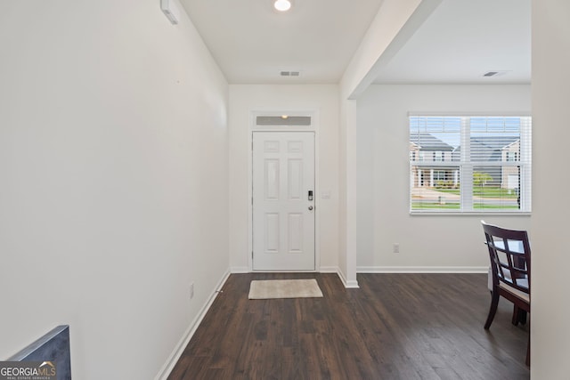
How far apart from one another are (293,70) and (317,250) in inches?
98.8

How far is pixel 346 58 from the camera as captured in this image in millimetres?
3268

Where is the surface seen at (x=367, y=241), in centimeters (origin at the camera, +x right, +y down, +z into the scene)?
(121, 76, 414)

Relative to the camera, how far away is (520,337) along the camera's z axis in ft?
7.71

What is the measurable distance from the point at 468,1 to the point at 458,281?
127 inches

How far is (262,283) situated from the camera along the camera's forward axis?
3689 millimetres

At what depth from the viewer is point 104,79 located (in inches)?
49.6

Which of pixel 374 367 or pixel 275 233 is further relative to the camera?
pixel 275 233

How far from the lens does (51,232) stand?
0.98 meters

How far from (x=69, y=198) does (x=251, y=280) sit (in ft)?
9.89

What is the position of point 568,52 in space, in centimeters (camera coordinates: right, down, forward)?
(77, -38, 77)

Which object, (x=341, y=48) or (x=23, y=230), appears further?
(x=341, y=48)

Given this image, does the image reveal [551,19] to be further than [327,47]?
No

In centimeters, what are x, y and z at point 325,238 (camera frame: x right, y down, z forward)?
(60, 71, 417)

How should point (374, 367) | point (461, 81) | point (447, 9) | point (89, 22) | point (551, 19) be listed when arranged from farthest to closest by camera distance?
point (461, 81)
point (447, 9)
point (374, 367)
point (89, 22)
point (551, 19)

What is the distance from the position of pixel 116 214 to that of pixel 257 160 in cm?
290

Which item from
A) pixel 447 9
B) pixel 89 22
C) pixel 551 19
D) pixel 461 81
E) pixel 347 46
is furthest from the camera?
pixel 461 81

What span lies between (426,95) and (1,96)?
452 cm

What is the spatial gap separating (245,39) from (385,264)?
3461 millimetres

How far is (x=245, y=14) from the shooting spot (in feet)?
7.91

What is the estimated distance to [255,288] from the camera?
3482 mm

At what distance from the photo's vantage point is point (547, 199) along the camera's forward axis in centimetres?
85

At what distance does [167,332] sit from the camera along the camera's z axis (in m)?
1.93
